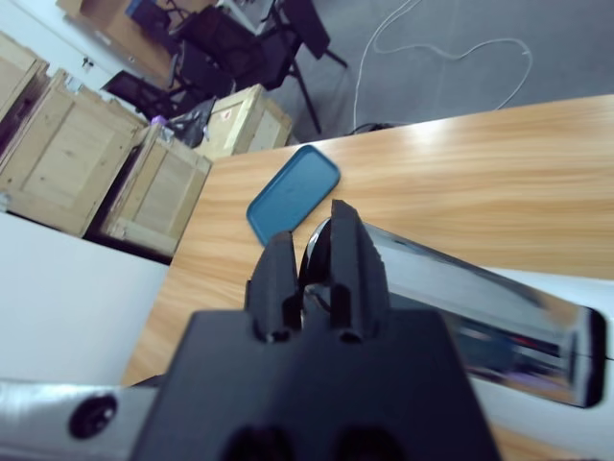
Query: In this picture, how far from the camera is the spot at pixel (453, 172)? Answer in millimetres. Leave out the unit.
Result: 456
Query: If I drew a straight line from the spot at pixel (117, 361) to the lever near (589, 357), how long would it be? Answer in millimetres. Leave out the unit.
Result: 1127
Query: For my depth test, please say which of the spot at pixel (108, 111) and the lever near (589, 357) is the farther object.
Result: spot at pixel (108, 111)
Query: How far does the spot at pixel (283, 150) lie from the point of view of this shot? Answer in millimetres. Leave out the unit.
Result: 747
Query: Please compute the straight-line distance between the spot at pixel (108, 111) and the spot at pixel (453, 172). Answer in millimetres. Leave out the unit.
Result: 1211
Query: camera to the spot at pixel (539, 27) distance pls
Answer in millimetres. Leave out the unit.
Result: 1277
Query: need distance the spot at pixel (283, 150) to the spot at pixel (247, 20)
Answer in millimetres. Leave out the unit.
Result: 3311
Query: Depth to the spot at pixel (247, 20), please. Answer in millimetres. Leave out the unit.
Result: 3117
